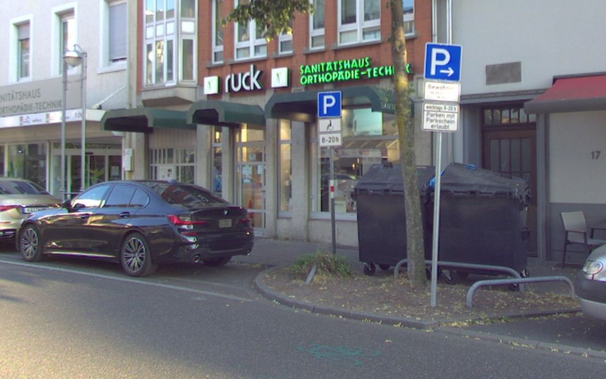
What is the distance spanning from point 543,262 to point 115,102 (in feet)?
40.0

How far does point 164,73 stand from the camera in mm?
15067

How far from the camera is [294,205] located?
512 inches

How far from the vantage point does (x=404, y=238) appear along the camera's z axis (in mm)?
7070

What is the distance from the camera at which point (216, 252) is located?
29.4 ft

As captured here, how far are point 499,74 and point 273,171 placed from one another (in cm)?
542

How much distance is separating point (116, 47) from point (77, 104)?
228 centimetres

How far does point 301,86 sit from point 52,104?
7705mm

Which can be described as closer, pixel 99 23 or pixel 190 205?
pixel 190 205

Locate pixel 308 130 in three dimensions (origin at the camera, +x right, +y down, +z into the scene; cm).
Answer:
(13, -124, 1291)

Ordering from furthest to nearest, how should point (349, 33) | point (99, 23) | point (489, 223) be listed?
point (99, 23)
point (349, 33)
point (489, 223)

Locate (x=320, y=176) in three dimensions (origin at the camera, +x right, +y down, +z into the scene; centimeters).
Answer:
(41, -28, 1335)

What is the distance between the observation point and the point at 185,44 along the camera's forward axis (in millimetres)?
15741

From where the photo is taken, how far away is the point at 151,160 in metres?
16.3

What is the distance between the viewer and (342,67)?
1207 centimetres

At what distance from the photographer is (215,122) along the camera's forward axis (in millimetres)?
13633

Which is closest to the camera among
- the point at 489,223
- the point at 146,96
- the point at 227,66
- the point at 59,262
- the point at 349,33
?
the point at 489,223

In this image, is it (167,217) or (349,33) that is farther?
(349,33)

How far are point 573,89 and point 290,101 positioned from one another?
5106mm

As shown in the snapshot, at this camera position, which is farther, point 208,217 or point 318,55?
point 318,55

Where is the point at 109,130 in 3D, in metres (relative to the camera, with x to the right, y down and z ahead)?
(-4.76, -1.44, 15.16)

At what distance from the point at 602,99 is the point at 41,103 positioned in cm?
1462

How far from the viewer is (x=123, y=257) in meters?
9.18
